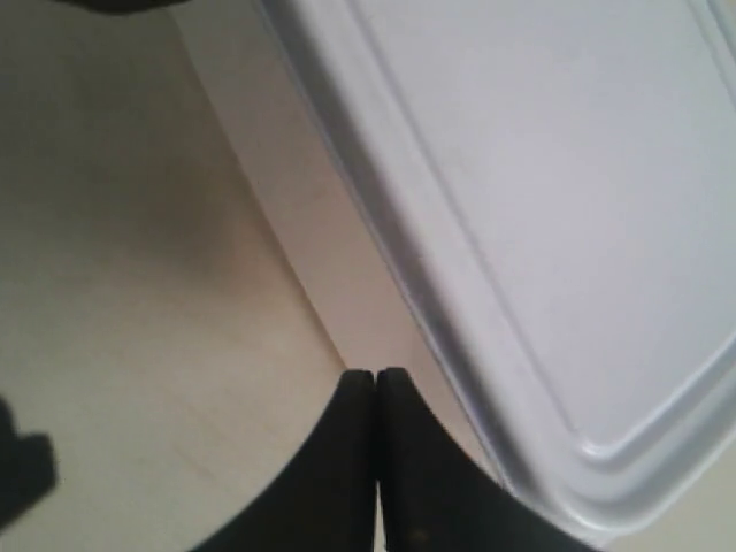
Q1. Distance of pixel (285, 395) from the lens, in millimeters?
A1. Estimated at 149mm.

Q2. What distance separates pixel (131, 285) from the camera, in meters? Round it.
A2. About 0.14m from the camera.

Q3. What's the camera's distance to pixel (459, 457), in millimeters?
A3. Its depth is about 82mm.

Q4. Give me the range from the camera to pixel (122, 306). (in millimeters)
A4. It's 135mm away.

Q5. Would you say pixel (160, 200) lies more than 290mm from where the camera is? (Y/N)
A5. N

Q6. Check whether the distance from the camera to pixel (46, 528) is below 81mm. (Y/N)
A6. N

